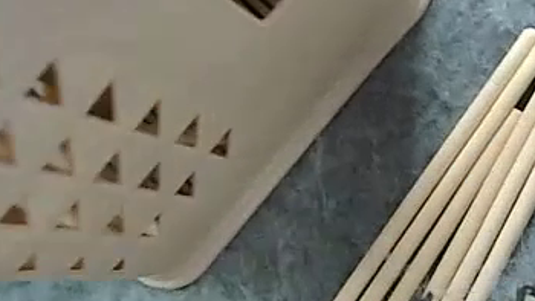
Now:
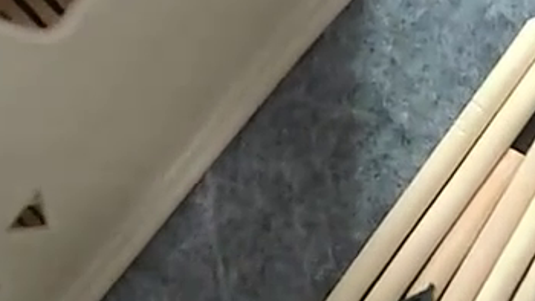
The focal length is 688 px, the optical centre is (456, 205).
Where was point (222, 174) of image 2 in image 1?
[327, 139]
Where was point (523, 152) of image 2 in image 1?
[521, 109]
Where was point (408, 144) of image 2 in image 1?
[449, 111]
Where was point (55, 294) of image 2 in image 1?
[217, 214]
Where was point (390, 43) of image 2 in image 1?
[437, 50]
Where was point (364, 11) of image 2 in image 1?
[421, 31]
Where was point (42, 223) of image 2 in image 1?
[224, 156]
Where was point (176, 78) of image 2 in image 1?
[311, 63]
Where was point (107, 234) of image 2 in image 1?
[253, 174]
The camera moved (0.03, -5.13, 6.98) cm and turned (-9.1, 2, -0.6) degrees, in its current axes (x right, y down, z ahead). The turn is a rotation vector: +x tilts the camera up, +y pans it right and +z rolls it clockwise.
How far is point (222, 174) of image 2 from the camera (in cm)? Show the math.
In image 1: (327, 139)
Lens distortion: small
Corrected for the turn = (327, 139) rotated by (9.1, -2, 0.6) degrees = (299, 24)
Disparity in y = 24 - 174 = -150 px
Pixels from centre = 24 - 205 = -181 px
Depth = (focal length * move down - pixels from centre * move ahead) / disparity = (688 * (-5.13) - (-181) * 6.98) / (-150) = (-3529.44 - (-1263.38)) / (-150) = -2266.06 / (-150) = 15.1 cm
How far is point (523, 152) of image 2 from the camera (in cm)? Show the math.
In image 1: (521, 109)
Lens distortion: small
Corrected for the turn = (521, 109) rotated by (9.1, -2, 0.6) degrees = (500, -5)
Disparity in y = -5 - 152 = -157 px
Pixels from centre = -5 - 205 = -210 px
Depth = (focal length * move down - pixels from centre * move ahead) / disparity = (688 * (-5.13) - (-210) * 6.98) / (-157) = (-3529.44 - (-1465.8)) / (-157) = -2063.64 / (-157) = 13.1 cm
